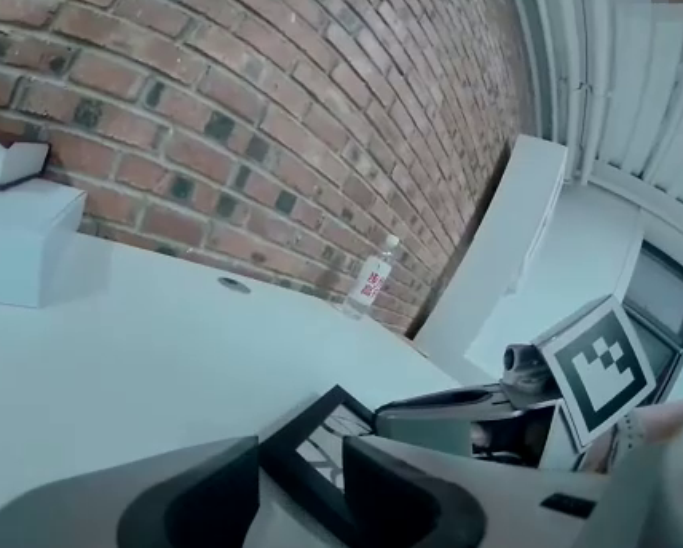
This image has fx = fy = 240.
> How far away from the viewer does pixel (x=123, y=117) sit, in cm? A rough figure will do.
24 centimeters
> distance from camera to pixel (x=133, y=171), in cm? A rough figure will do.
27 centimeters
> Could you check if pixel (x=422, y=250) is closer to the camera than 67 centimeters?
nope
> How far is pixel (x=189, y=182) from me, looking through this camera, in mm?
342 millimeters
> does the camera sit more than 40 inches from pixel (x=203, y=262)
nope
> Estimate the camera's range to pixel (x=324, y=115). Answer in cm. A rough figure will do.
46 centimeters
